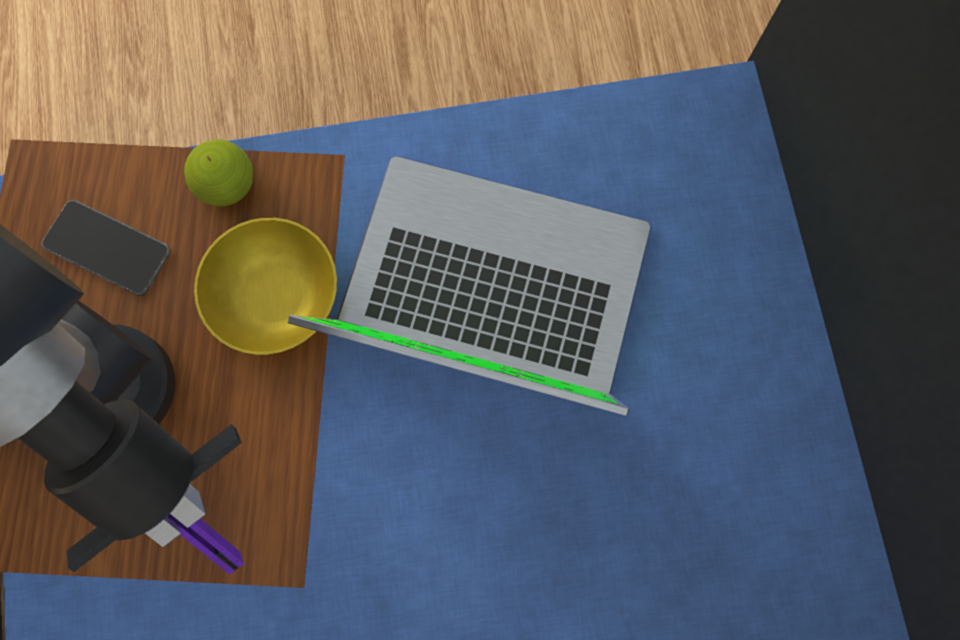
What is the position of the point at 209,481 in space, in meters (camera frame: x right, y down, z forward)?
(-0.300, 0.179, 0.984)

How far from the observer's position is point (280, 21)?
180.0 centimetres

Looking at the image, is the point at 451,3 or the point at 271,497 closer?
the point at 271,497

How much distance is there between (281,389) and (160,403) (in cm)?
13.0

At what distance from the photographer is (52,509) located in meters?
0.976

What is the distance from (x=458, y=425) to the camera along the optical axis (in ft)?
3.278

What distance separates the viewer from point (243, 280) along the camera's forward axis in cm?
103.5

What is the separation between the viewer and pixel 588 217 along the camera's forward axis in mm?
1046

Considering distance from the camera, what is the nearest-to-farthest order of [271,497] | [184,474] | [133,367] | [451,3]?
[184,474] < [133,367] < [271,497] < [451,3]

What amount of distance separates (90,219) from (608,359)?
62.9cm

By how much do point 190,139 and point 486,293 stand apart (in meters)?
0.972

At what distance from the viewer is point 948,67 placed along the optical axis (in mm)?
716

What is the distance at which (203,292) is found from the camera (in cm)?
100.1

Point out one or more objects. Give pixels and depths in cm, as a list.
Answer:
- bowl (264, 285): 103.4 cm

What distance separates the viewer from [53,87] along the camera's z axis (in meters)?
1.764

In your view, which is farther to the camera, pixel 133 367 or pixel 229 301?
pixel 229 301

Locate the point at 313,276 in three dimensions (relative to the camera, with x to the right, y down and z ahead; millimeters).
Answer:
(-193, -50, 1031)

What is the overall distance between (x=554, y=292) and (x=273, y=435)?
1.172 feet
